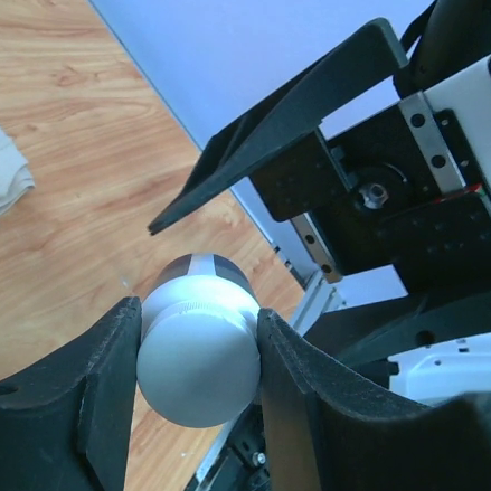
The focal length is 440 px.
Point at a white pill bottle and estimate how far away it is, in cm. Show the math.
Position in the image: (199, 358)
Edges: (142, 341), (255, 341)
Size in pixels = 255 − 142 = 113 px
Actual size ≈ 3.4 cm
Depth = focal length × actual size ÷ size in pixels = 440 × 3.4 ÷ 113 = 13.2 cm
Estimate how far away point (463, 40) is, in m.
0.213
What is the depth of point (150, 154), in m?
0.585
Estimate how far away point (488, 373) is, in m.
0.375
